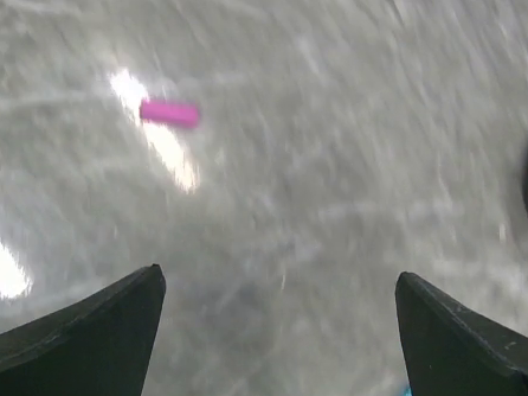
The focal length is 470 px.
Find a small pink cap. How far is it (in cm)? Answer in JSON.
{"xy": [155, 110], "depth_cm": 25.3}
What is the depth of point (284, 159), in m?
0.287
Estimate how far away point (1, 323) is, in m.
0.238
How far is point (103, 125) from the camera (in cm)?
24.8
